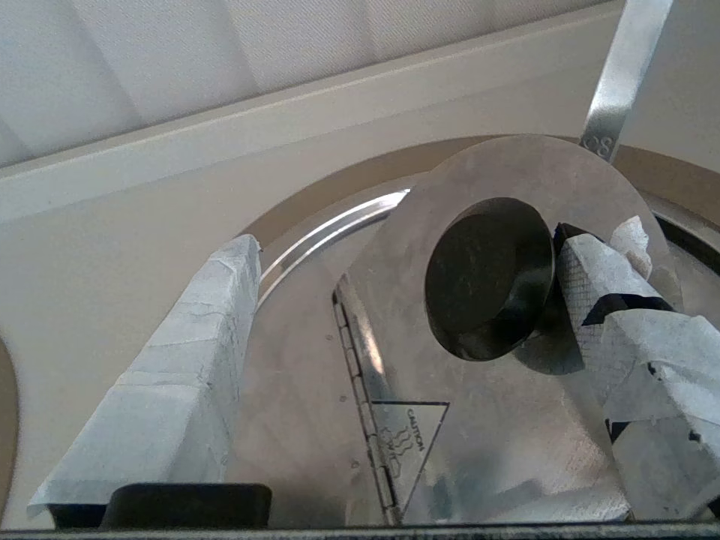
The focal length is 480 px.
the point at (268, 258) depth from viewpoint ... 23.0 centimeters.
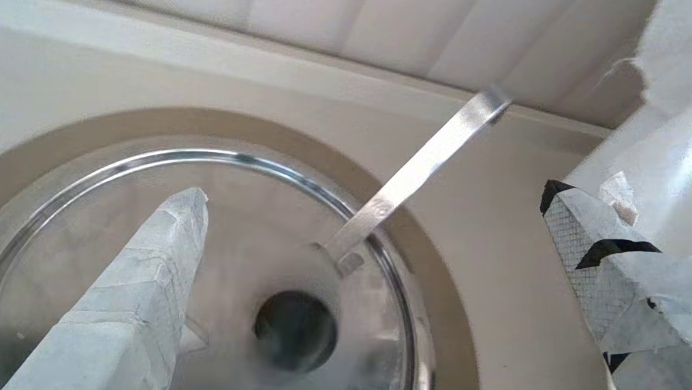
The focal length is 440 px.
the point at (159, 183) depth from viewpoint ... 26.4 centimeters.
